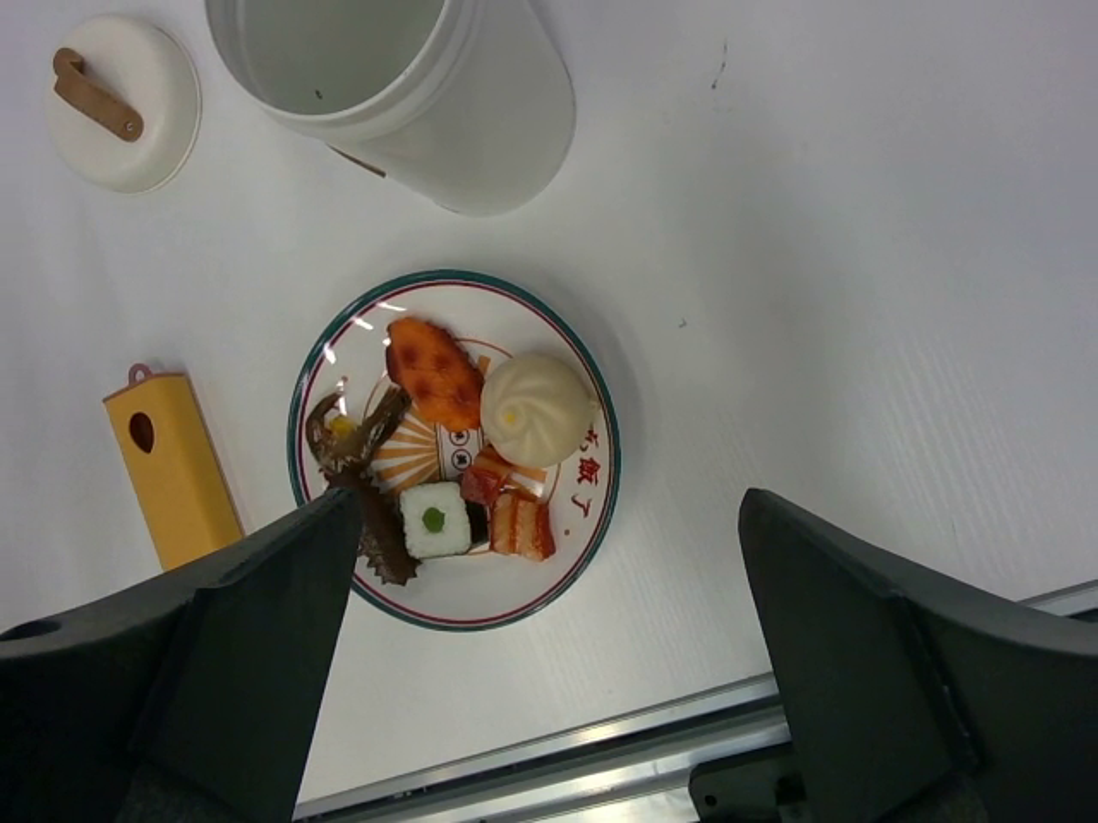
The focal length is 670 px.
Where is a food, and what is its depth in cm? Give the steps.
Pixel: (536, 403)
Edges: (490, 442), (579, 377)
Size in pixels = √((579 - 490)² + (442 - 377)²) = 110 px
Physical size ≈ 5.6 cm
Depth = focal length · physical size / size in pixels = 670 · 5.6 / 110 = 34.1 cm
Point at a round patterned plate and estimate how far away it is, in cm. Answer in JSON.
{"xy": [470, 592], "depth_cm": 38.0}
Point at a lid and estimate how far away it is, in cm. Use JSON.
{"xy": [124, 103], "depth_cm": 41.3}
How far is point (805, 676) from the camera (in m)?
0.111
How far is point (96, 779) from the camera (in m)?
0.066
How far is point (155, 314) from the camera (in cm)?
44.6
